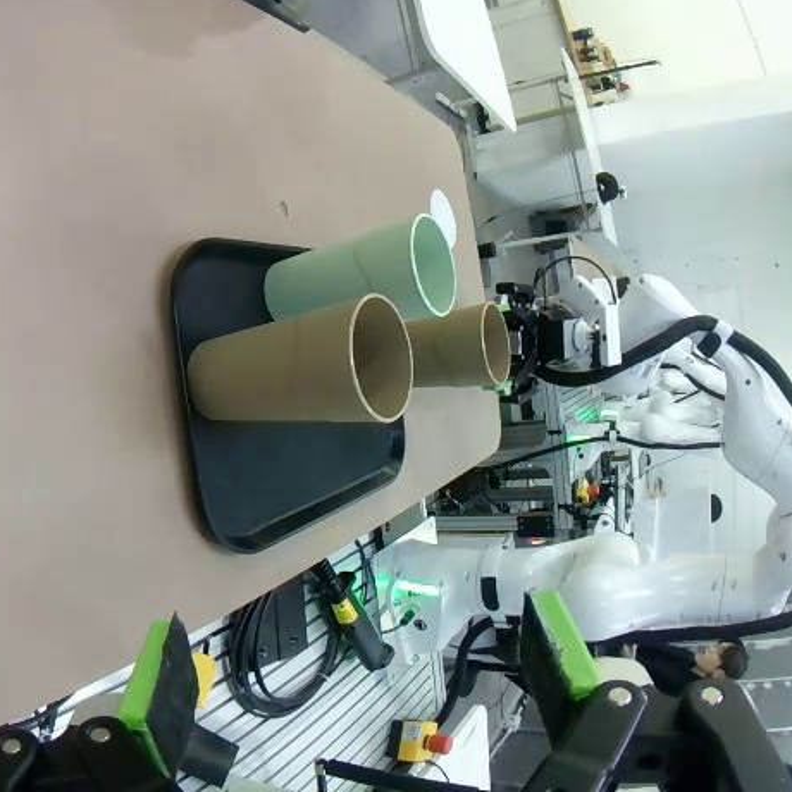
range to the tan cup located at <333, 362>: 387 mm
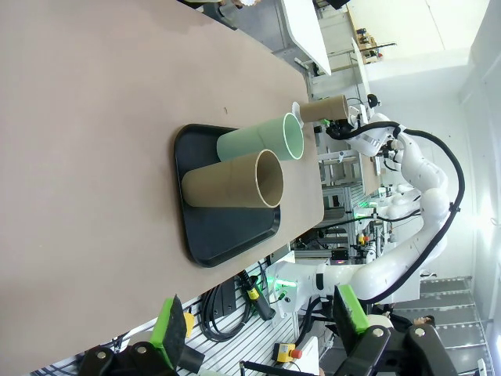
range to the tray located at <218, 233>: 548 mm
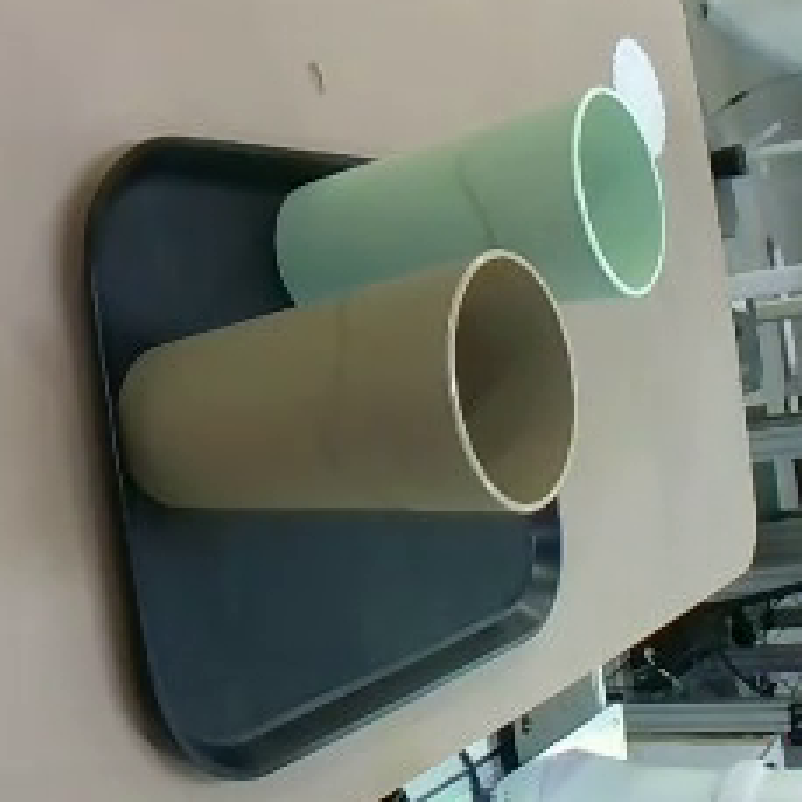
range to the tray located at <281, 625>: 548 mm
